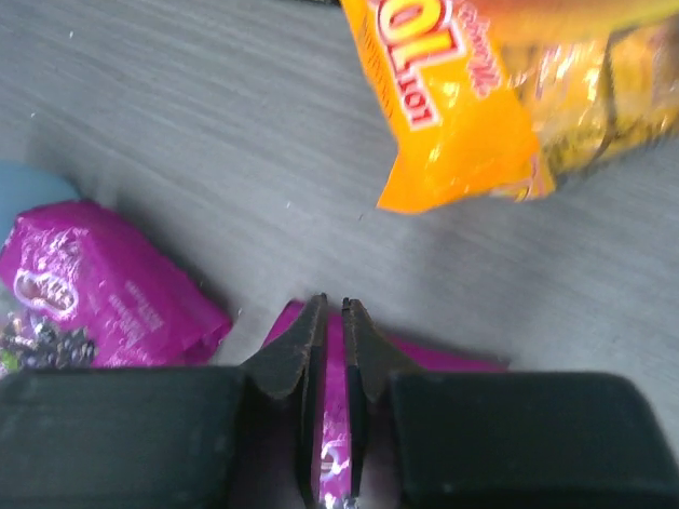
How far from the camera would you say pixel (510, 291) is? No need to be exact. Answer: Maybe 21 centimetres.
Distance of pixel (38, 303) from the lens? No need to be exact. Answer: 26 centimetres or so.
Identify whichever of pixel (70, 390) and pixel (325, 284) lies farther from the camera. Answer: That's pixel (325, 284).
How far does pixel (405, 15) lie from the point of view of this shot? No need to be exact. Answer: Looks like 15 centimetres.
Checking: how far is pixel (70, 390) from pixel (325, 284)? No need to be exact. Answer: About 22 centimetres.
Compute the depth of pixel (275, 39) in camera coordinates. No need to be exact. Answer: 25 centimetres from the camera.
